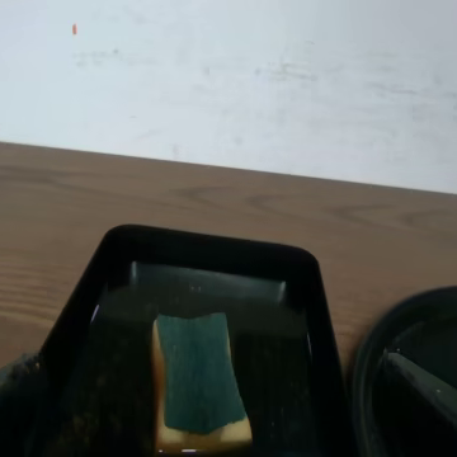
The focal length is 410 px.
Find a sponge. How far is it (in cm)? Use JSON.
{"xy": [202, 420], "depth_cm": 23.0}
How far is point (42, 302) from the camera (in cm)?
33.0
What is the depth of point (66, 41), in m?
0.51
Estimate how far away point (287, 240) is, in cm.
45.2
